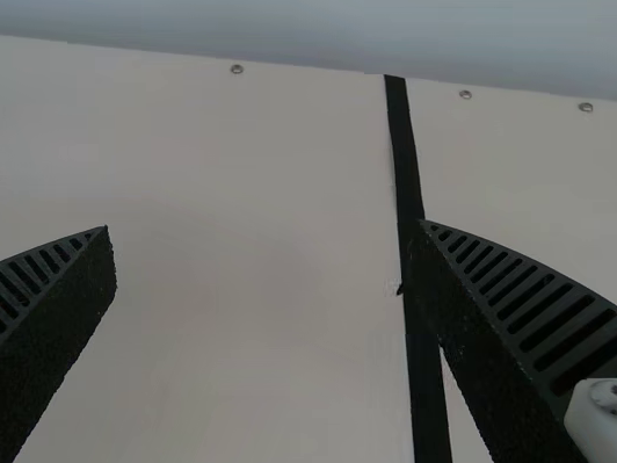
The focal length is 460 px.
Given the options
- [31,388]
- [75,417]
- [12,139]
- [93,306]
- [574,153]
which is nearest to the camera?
[31,388]

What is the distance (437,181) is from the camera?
43.6 centimetres

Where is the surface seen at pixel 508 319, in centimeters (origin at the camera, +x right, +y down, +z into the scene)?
(3.6, 1.6, 8.3)

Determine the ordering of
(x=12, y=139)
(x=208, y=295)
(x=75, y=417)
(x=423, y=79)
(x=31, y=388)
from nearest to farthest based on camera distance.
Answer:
(x=31, y=388), (x=75, y=417), (x=208, y=295), (x=12, y=139), (x=423, y=79)

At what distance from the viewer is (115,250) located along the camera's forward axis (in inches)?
14.00

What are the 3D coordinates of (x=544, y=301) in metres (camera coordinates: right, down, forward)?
(0.043, 0.013, 0.084)

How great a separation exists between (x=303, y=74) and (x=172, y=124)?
0.162m

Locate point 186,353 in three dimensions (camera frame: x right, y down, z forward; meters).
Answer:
(-0.086, 0.085, 0.313)

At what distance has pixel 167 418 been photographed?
0.940 feet

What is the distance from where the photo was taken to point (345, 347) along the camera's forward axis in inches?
12.95

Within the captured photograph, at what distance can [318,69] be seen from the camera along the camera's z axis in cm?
52.5

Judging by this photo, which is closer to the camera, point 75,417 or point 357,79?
point 75,417

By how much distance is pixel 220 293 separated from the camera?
0.343 meters

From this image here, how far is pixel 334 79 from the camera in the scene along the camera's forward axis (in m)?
0.515

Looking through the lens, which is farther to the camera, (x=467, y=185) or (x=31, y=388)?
(x=467, y=185)

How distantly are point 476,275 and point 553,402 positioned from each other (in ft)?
0.111

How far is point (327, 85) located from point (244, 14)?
0.129 m

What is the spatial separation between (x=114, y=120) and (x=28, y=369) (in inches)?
16.03

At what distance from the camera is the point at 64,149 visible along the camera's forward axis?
41.1cm

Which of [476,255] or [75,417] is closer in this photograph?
[476,255]

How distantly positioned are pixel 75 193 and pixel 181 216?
9.5 cm

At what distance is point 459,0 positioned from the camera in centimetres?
50.5
